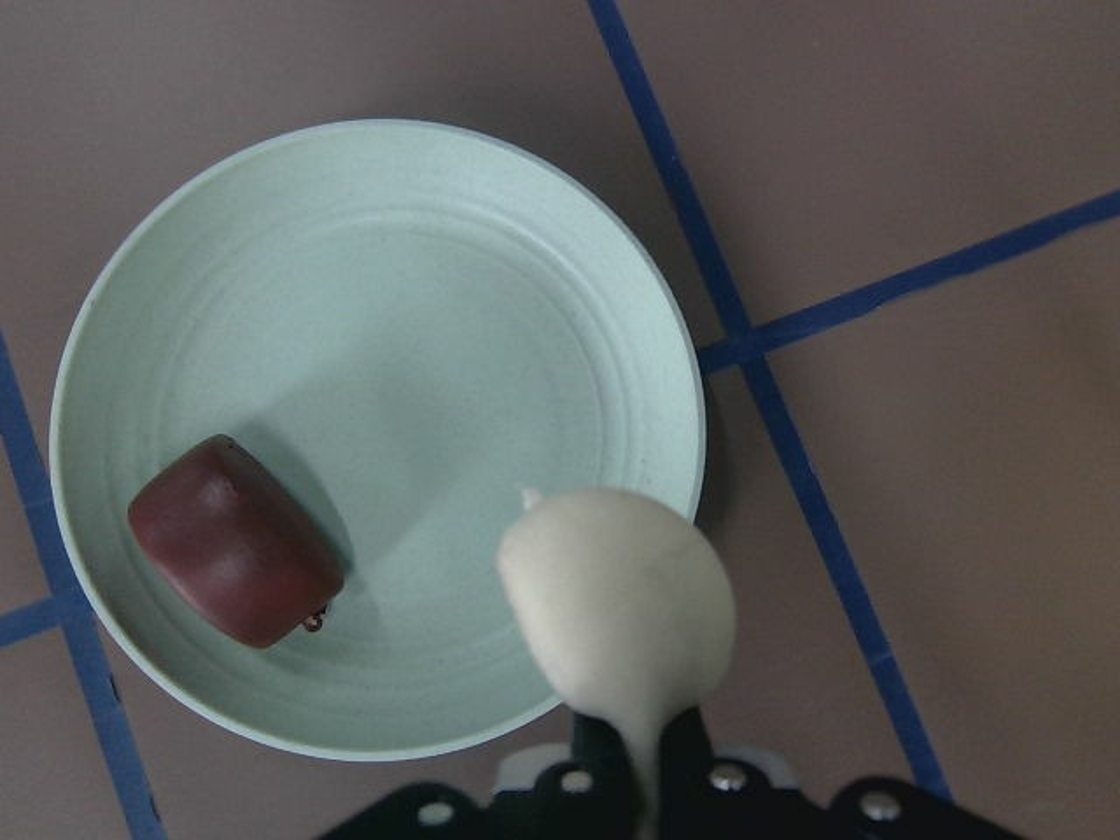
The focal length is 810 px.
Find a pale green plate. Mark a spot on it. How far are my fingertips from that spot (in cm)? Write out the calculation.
Where the fingertips would meet: pixel (627, 713), depth ≈ 16.0 cm
Pale green plate: pixel (394, 305), depth ≈ 27.6 cm
Forward = object depth - fingertip depth = 27.6 - 16.0 = 11.6 cm
Right of the fingertips ≈ -7.1 cm
Down from the fingertips ≈ -9.7 cm
Distance = √(forward² + right² + down²) = √(11.6² + (-7.1)² + (-9.7)²) = 16.7 cm
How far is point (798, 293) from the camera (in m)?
0.291
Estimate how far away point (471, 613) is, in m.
0.264
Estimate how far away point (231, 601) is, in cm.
22.8
